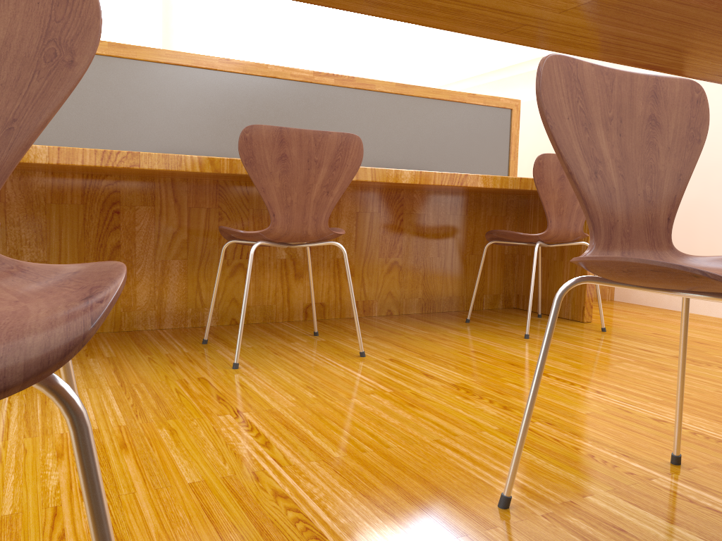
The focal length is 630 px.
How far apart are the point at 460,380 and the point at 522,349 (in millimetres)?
513

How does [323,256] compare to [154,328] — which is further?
[323,256]

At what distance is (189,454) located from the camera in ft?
3.74

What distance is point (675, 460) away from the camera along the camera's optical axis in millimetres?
1149

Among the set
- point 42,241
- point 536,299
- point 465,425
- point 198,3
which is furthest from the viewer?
point 198,3

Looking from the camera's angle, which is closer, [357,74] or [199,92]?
[199,92]

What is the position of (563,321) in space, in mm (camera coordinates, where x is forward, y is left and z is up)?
(2733, -883, -223)

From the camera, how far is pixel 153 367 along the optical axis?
1.76 metres

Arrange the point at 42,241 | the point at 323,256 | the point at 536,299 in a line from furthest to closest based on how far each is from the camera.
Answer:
the point at 536,299 → the point at 323,256 → the point at 42,241

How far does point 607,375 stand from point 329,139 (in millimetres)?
1059

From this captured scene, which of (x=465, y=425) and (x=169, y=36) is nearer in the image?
(x=465, y=425)

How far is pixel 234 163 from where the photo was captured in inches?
76.0

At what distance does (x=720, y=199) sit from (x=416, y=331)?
5.50 feet

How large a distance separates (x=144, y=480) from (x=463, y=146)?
7.47 ft

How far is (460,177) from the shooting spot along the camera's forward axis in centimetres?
233

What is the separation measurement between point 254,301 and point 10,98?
1.91 meters

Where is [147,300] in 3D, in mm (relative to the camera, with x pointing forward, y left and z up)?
(2284, 779, -109)

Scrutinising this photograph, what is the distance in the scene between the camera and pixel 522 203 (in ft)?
9.95

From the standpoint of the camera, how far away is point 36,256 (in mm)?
2102

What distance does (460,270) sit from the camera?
2.93 m

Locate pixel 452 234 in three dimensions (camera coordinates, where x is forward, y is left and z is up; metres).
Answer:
(2.89, -0.42, 0.17)

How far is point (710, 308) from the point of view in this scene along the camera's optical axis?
300 cm

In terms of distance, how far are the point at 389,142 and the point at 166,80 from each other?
965 millimetres
